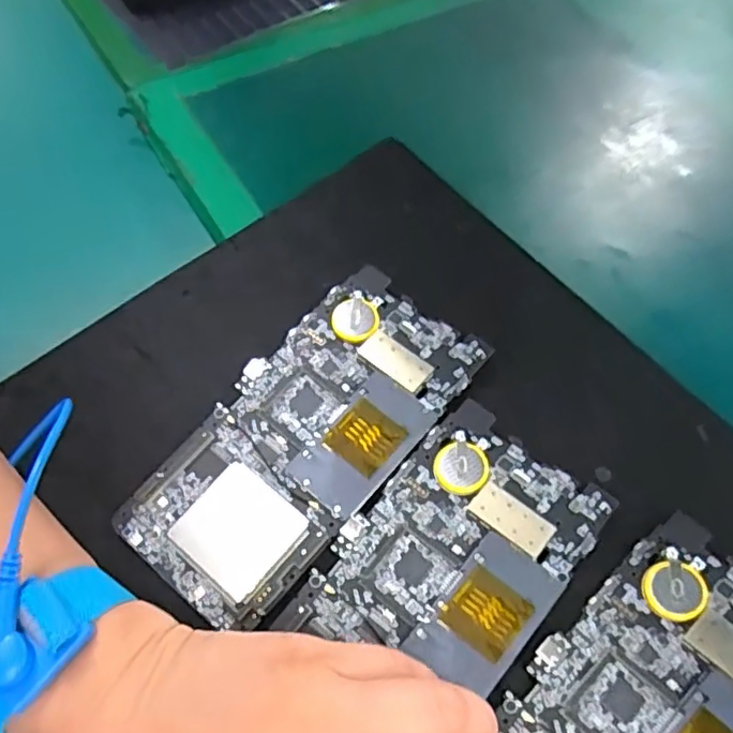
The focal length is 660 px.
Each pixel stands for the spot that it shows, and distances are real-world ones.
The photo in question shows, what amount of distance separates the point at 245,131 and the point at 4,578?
1.080 ft

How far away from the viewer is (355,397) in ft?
0.890

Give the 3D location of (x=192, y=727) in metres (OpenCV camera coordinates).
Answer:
(-0.050, 0.104, 0.175)

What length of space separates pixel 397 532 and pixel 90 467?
13.0 centimetres

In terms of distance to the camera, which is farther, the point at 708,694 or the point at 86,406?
the point at 86,406

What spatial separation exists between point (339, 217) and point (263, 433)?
121 mm

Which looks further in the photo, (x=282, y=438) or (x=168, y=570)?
(x=282, y=438)

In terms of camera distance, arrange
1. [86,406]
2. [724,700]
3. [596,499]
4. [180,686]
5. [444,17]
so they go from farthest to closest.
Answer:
[444,17], [86,406], [596,499], [724,700], [180,686]

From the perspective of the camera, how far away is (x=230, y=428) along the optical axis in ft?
0.877

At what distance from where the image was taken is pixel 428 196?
0.331 m

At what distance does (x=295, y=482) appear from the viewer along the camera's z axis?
255 mm

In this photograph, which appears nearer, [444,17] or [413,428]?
[413,428]

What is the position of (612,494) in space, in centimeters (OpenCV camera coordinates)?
(9.2, 5.0, 25.5)

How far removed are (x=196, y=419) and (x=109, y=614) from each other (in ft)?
0.309

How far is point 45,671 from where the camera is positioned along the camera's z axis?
0.177 meters

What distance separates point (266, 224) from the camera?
0.329 m

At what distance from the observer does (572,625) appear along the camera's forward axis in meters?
0.231

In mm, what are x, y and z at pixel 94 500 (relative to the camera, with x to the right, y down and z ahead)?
(-111, 55, 254)

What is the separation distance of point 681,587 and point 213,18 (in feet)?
1.335

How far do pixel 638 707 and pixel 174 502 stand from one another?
0.182 meters

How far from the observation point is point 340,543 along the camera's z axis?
0.244 metres

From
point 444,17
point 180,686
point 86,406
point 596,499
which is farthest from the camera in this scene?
point 444,17

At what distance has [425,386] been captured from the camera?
0.275 m
